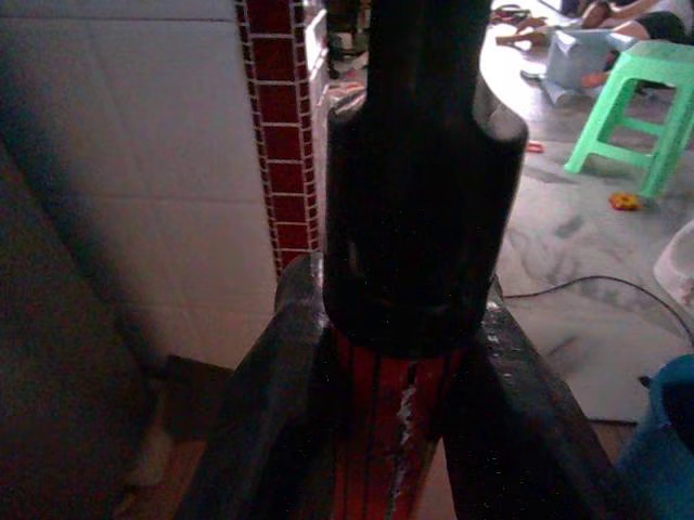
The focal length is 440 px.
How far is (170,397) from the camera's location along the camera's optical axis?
2.908 feet

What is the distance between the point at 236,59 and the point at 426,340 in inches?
19.50

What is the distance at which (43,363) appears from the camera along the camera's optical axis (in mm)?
564

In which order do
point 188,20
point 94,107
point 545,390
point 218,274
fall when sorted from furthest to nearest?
point 218,274 → point 94,107 → point 188,20 → point 545,390

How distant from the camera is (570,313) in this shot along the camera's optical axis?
1143mm

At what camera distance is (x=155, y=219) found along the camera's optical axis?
0.662 m

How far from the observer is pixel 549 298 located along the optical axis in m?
1.184

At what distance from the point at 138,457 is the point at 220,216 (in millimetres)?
508

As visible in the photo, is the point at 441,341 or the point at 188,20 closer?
the point at 441,341

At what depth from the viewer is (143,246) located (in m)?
0.705

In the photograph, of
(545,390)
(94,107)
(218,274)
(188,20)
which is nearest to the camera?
(545,390)

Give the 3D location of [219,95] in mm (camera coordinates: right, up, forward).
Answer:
(-152, 189, 512)

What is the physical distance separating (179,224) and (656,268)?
1.260 metres

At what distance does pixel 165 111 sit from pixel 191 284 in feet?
1.041

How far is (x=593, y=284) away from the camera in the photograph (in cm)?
122.0

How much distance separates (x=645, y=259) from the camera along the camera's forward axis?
1293 millimetres

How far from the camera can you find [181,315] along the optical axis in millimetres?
821

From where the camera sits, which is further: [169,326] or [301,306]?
[169,326]

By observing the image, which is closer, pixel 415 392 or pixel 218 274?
pixel 415 392

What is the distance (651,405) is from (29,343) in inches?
36.07

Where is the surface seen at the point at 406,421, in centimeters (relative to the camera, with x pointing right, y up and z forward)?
(0.9, -2.6, 7.1)

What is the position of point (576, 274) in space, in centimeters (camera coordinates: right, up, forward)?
(64.5, -4.7, 125.2)
